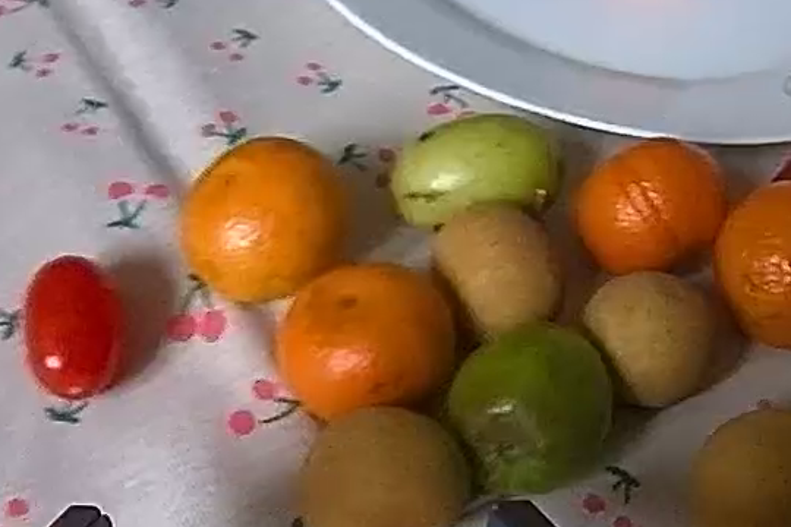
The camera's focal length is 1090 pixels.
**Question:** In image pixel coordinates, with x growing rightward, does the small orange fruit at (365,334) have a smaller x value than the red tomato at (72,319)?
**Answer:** no

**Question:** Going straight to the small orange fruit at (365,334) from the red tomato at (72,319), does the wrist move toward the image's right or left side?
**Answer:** right

